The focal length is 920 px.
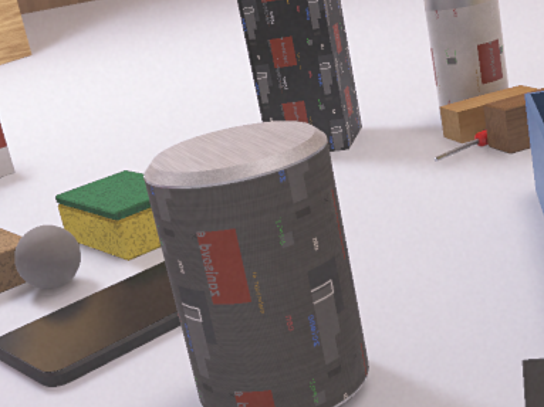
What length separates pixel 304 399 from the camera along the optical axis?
35.7cm

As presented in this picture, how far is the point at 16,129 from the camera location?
1.15 meters

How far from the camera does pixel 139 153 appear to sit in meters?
0.88

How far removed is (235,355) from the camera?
0.35m

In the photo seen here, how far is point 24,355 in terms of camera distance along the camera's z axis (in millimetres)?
463

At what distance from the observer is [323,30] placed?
0.72 meters

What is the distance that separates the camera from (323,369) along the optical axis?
1.172 ft

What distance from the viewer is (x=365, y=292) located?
0.47 metres

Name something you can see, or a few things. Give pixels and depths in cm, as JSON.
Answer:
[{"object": "phone", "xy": [93, 329], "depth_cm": 47.7}, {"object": "ball", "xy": [47, 257], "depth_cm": 55.0}]
